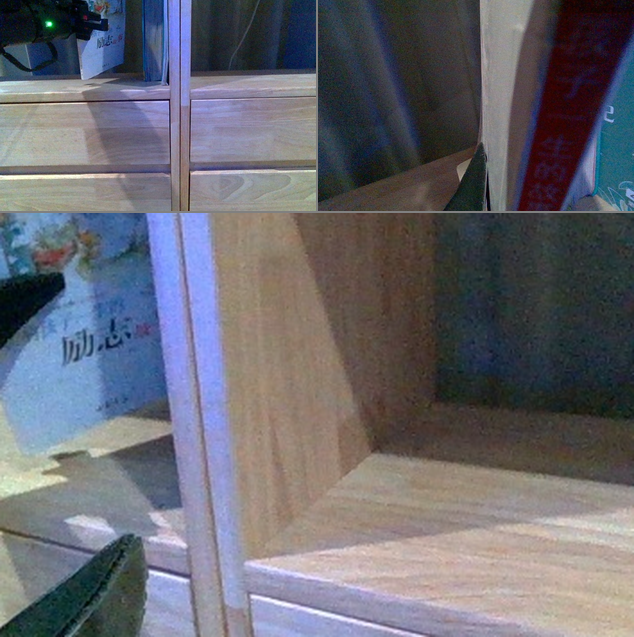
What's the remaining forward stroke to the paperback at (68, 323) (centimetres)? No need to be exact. Approximately 36 cm.
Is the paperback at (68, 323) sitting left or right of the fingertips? left
